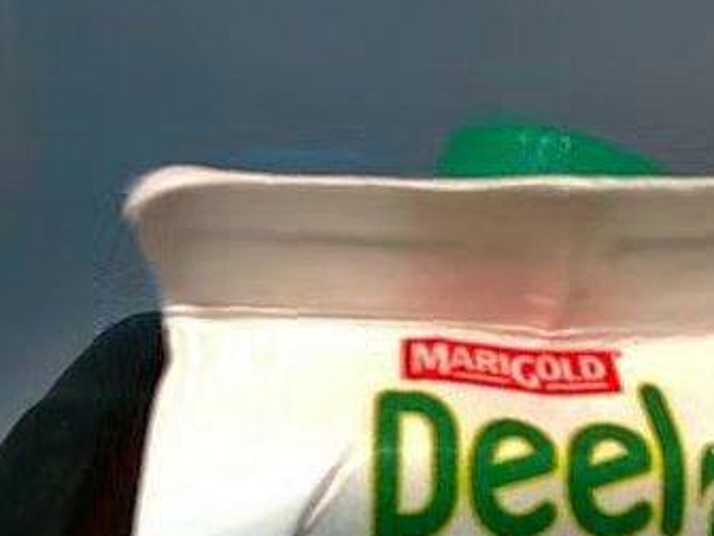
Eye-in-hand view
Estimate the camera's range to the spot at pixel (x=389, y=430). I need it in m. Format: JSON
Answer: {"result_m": 0.061}
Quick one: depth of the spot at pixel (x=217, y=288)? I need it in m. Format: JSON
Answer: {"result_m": 0.066}
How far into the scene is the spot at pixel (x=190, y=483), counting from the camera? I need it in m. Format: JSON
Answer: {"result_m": 0.064}
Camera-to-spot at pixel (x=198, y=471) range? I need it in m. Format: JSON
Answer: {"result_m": 0.064}
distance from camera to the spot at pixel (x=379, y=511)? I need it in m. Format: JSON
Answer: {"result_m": 0.060}
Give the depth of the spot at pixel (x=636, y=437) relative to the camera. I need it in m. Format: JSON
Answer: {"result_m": 0.061}
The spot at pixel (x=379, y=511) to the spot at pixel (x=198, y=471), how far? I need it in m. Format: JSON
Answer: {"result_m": 0.014}
